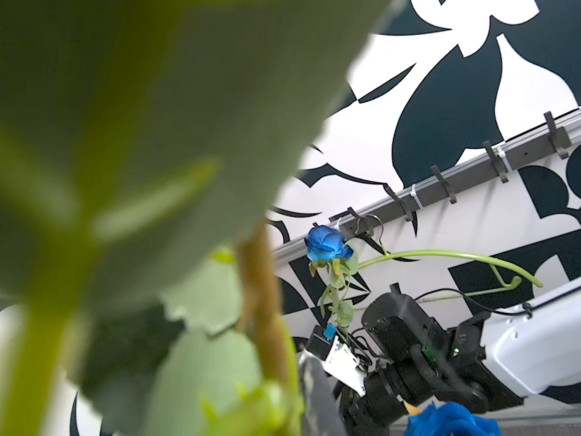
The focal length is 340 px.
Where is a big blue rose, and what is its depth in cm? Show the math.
Location: (324, 241)
Endpoints: (306, 245), (344, 240)
Size in the image = √((344 − 306)² + (245 − 240)²) = 38 px
Actual size ≈ 5.8 cm
Depth = focal length × actual size / size in the image = 340 × 5.8 / 38 = 51.9 cm
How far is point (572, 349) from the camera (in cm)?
28.5
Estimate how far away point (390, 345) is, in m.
0.402
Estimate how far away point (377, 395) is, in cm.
42.2
